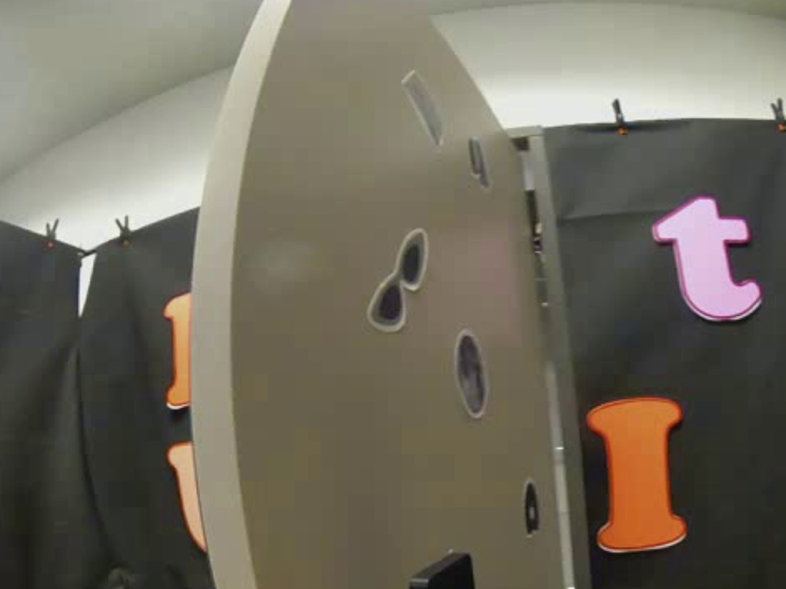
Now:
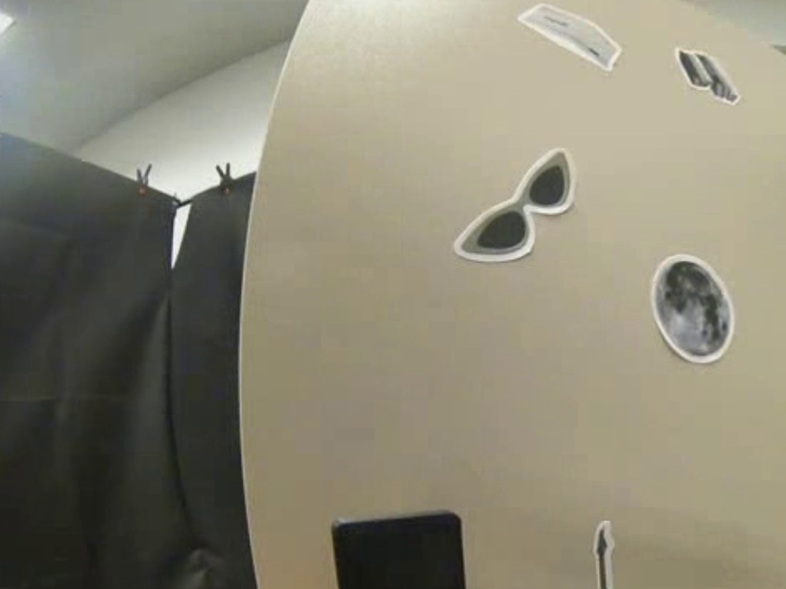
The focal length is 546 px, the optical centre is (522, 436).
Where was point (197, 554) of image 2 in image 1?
[115, 573]
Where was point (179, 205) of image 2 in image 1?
[83, 256]
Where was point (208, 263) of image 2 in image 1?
[111, 311]
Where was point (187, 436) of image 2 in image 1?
[99, 469]
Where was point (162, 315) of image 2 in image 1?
[73, 361]
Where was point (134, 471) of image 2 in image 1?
[57, 501]
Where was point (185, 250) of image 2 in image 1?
[91, 299]
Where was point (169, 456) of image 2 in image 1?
[85, 487]
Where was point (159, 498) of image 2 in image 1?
[79, 524]
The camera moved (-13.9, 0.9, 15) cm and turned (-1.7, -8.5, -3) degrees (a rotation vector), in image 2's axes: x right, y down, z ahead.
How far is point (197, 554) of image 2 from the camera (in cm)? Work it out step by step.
In image 1: (115, 573)
Lens distortion: too large to triangulate
Estimated depth ≈ 95.7 cm
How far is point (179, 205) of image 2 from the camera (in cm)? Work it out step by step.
In image 1: (83, 256)
Lens distortion: too large to triangulate
Estimated depth ≈ 105.7 cm
